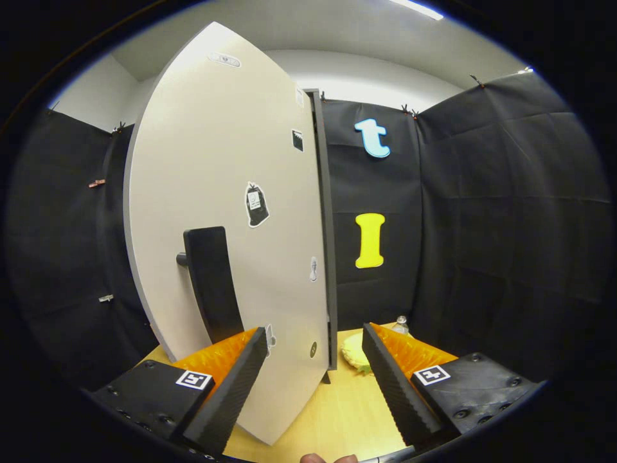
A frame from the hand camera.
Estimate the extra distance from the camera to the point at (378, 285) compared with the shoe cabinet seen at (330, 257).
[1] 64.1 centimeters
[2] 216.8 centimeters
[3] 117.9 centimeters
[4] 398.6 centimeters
1
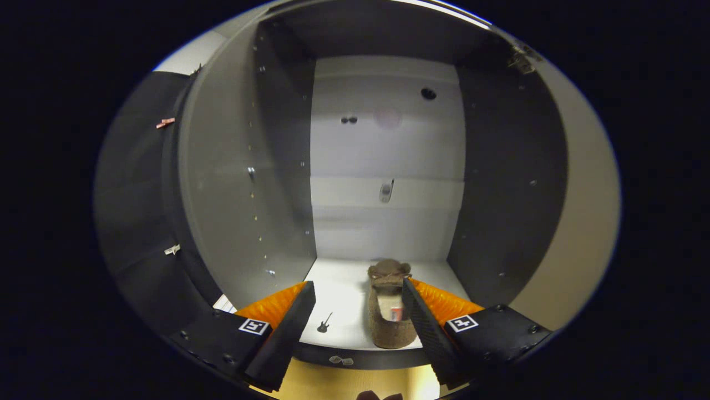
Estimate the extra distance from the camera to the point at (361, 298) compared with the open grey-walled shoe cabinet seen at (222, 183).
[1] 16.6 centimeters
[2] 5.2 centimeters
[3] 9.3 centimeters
1
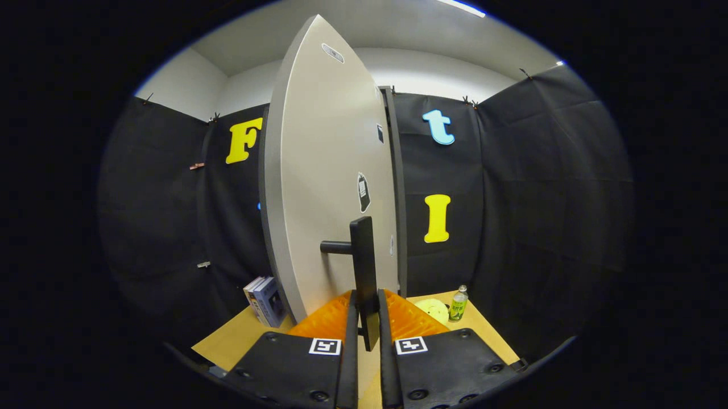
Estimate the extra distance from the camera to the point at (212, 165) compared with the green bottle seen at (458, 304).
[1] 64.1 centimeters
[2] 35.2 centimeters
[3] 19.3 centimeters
3
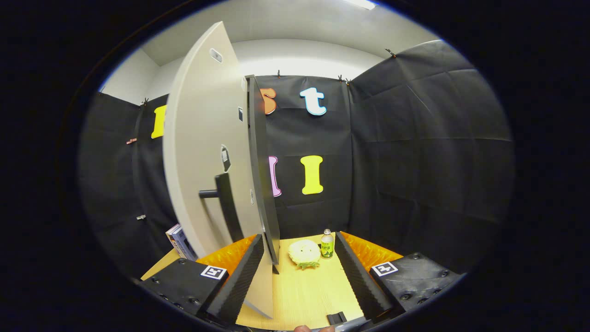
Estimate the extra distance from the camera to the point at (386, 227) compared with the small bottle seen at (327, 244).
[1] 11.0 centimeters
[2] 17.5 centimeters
2
